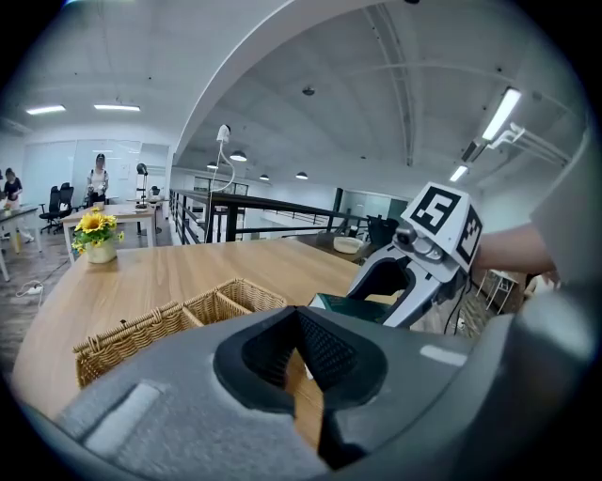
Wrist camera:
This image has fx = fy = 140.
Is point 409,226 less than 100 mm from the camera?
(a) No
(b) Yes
a

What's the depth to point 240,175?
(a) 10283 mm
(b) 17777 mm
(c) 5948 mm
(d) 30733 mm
c

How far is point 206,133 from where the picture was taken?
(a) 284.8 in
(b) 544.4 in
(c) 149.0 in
c

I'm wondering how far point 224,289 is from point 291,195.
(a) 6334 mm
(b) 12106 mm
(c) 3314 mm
a

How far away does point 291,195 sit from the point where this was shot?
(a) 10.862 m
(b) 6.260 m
b

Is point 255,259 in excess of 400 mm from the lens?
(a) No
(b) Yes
b

